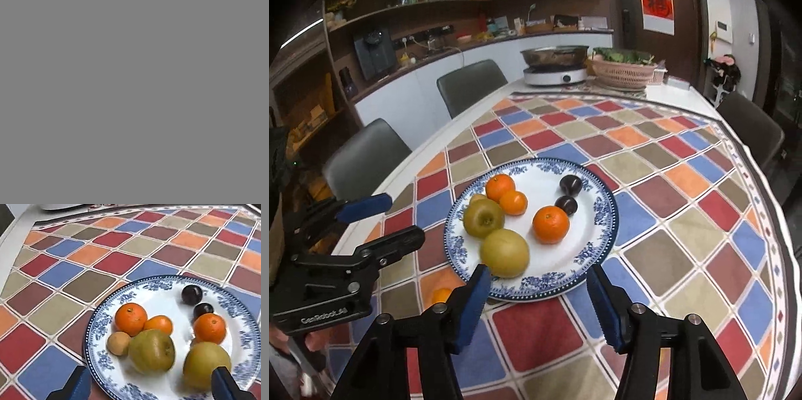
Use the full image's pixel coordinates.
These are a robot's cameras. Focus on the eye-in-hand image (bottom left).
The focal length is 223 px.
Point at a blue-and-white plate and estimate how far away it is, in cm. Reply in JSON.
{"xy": [246, 348], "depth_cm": 24.8}
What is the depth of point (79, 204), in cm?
62.7
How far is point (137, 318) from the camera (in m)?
0.26
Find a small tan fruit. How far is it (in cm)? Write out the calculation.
Location: (119, 342)
Edge pixels: (115, 355), (121, 331)
Size in pixels = sqrt((121 - 115)^2 + (355 - 331)^2) = 25 px
Actual size ≈ 2.7 cm
Depth = focal length * actual size / size in pixels = 223 * 2.7 / 25 = 24.1 cm
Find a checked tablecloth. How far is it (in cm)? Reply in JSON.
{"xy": [117, 255], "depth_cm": 42.2}
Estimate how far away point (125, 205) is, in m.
0.64
